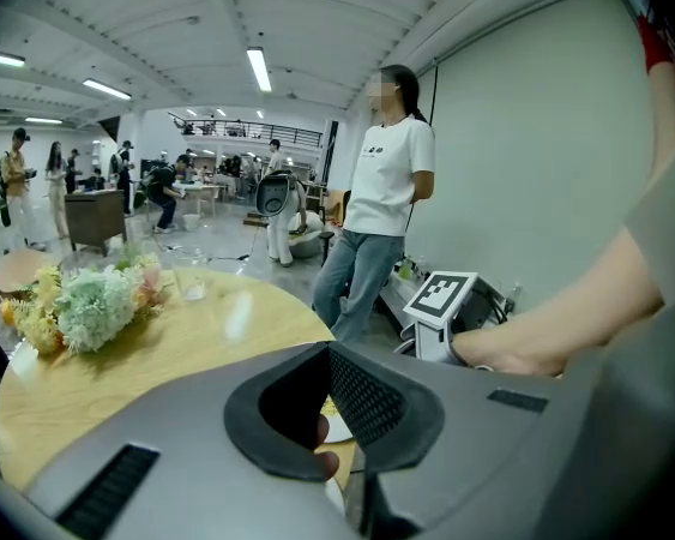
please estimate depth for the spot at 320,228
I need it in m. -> Somewhere near 2.500 metres.
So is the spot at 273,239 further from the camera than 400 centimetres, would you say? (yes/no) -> No.
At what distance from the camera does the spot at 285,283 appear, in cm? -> Looks like 177.9 centimetres.
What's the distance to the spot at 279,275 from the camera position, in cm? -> Roughly 189.9 centimetres from the viewpoint.
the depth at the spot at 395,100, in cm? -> 58.1 centimetres from the camera.
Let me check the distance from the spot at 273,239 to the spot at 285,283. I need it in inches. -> Close to 25.5 inches.
